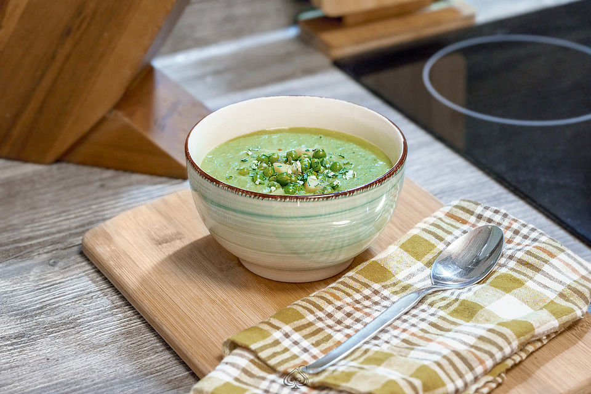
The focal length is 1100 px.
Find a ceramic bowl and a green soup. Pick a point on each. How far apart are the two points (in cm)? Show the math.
Ceramic bowl: at (294, 218), depth ≈ 66.8 cm
Green soup: at (297, 160), depth ≈ 72.0 cm
Offset across the image ≈ 3.6 cm
Depth offset = 72.0 - 66.8 = 5.2 cm
Straight-line distance = sqrt(offset across the image^2 + depth offset^2) = sqrt(3.6^2 + 5.2^2) = 6.3 cm
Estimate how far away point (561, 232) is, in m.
0.82
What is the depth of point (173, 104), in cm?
96.6
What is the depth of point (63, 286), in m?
0.76
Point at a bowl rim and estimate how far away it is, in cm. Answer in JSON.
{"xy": [301, 196], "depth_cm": 66.1}
